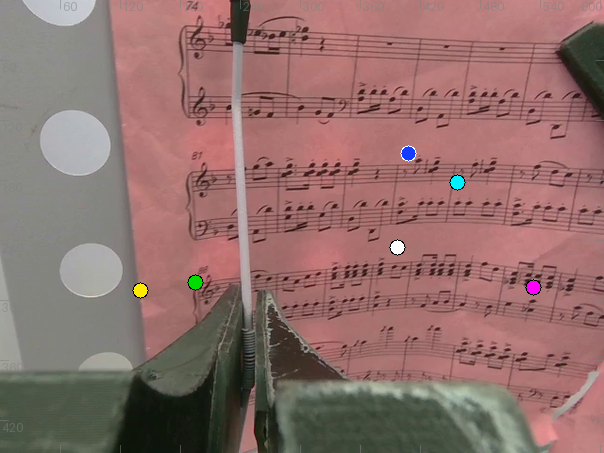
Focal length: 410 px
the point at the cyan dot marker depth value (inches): 6.7
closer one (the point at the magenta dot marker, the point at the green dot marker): point at the green dot marker
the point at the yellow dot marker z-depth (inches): 5.9
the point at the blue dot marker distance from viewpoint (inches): 6.4
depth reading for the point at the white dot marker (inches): 7.0
